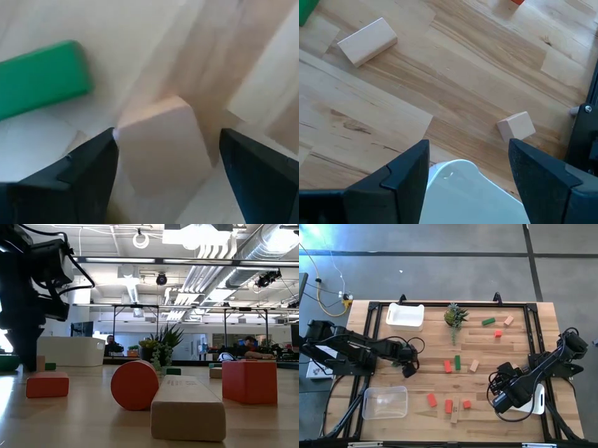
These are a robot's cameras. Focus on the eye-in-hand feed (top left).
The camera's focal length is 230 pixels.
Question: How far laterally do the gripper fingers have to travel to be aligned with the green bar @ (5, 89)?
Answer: left 7.4cm

